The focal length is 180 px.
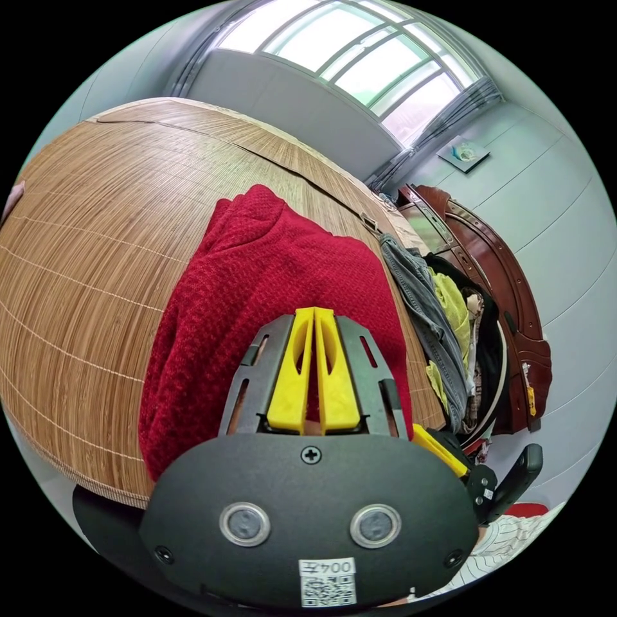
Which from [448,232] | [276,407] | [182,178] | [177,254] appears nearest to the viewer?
[276,407]

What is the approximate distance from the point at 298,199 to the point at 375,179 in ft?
7.411

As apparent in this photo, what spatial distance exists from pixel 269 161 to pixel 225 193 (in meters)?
0.365

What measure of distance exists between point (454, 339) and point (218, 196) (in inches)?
30.45

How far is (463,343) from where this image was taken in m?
0.506

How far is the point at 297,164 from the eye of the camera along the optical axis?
650 millimetres

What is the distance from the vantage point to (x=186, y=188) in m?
0.247

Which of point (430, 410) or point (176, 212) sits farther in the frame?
point (430, 410)

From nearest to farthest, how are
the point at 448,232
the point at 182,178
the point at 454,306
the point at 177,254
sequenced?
the point at 177,254 → the point at 182,178 → the point at 454,306 → the point at 448,232

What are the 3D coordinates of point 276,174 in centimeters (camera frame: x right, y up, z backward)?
(-11.1, 45.7, -48.7)

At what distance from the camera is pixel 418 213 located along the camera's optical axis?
59.70 inches

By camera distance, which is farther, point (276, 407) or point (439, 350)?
point (439, 350)

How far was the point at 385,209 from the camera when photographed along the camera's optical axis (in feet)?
4.712

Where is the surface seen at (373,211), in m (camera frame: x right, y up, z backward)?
(0.398, 0.649, -1.005)

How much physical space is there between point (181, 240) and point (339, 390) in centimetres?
27.6

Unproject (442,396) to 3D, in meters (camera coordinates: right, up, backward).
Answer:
(0.397, -0.251, -0.424)

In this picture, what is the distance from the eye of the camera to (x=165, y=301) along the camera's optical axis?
167 millimetres

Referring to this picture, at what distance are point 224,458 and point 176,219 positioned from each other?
1.033 feet

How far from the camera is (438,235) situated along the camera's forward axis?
1308 millimetres

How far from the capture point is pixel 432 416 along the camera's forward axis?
37.2cm

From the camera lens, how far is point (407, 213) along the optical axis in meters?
1.616

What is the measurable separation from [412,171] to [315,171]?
2185 mm

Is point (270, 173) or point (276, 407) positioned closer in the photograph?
point (276, 407)
